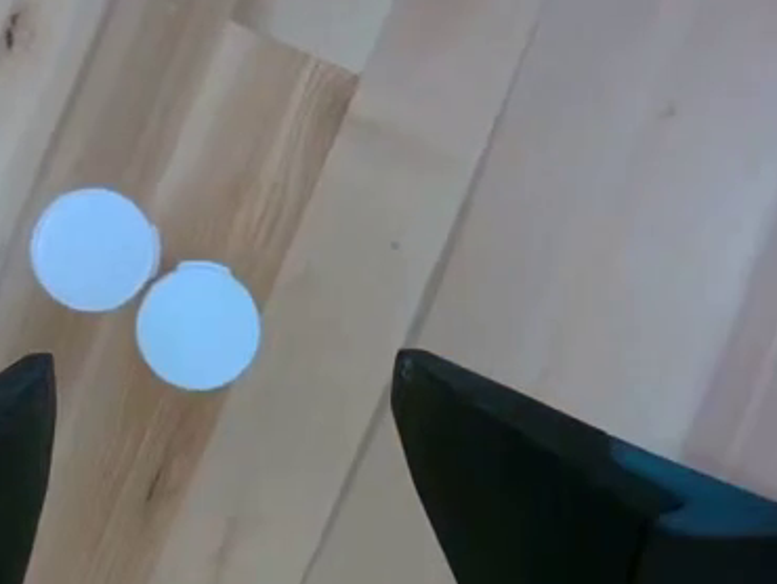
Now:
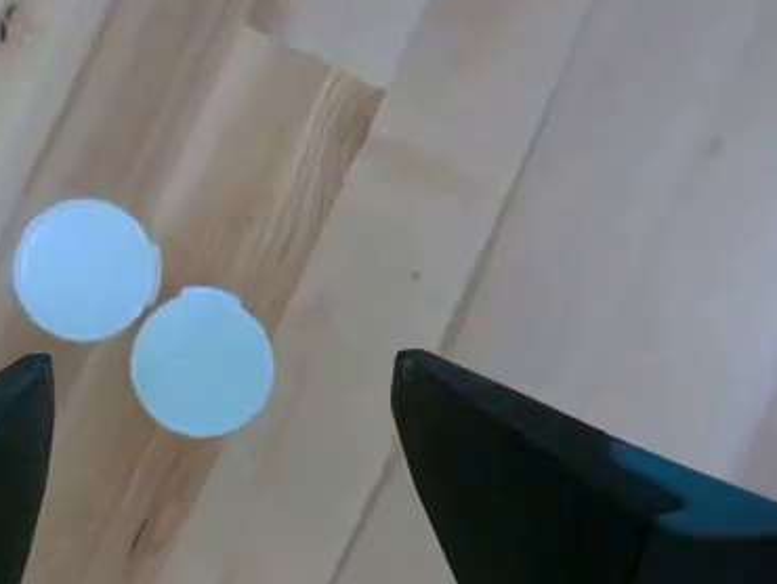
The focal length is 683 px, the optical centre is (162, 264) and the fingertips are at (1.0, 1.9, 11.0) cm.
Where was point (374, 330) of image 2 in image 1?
[358, 297]
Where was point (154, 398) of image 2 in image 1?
[158, 359]
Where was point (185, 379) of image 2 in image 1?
[185, 341]
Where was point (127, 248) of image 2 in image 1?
[129, 232]
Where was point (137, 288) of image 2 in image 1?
[139, 265]
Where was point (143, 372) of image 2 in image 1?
[147, 337]
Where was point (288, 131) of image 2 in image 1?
[273, 116]
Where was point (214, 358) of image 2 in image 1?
[208, 321]
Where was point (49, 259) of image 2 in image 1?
[61, 243]
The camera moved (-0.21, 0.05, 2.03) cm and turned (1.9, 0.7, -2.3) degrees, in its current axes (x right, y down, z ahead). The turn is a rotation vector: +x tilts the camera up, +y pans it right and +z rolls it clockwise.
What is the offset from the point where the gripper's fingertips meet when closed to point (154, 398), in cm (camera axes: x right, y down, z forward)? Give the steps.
Match in image 1: (158, 359)
Lens distortion: small
Corrected for the turn = (158, 359) rotated by (-1.9, -0.7, 2.3) degrees = (145, 382)
Shift in y = 382 − 398 = -16 px
Pixels from centre = 382 − 264 = 118 px
Depth = (focal length × move down − pixels from centre × move ahead) / shift = (683 × 0.05 − 118 × 2.03) / (-16) = (34.15 − 239.54) / (-16) = -205.39 / (-16) = 12.8 cm
Right of the camera = (x − centre x) × depth / focal length = (154 − 162) × 12.8 / 683 = -0.1 cm
Down from the camera = (y − centre y) × depth / focal length = (398 − 264) × 12.8 / 683 = 2.5 cm
Offset = (right, down, depth) − fingertips = (-0.1, 2.5, 12.8) − (1.0, 1.9, 11.0) = (-1.1, 0.6, 1.8) cm
Would the fingertips close on that exact spot? no
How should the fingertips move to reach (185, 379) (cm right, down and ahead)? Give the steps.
Match in image 1: (185, 341)
Lens distortion: small
Corrected for the turn = (185, 341) rotated by (-1.9, -0.7, 2.3) degrees = (173, 365)
Shift in y = 365 − 379 = -14 px
Pixels from centre = 365 − 264 = 101 px
Depth = (focal length × move down − pixels from centre × move ahead) / shift = (683 × 0.05 − 101 × 2.03) / (-14) = (34.15 − 205.03) / (-14) = -170.88 / (-14) = 12.2 cm
Right of the camera = (x − centre x) × depth / focal length = (185 − 162) × 12.2 / 683 = 0.4 cm
Down from the camera = (y − centre y) × depth / focal length = (379 − 264) × 12.2 / 683 = 2.1 cm
Offset = (right, down, depth) − fingertips = (0.4, 2.1, 12.2) − (1.0, 1.9, 11.0) = (-0.6, 0.2, 1.2) cm
Would the fingertips close on that exact spot? maybe
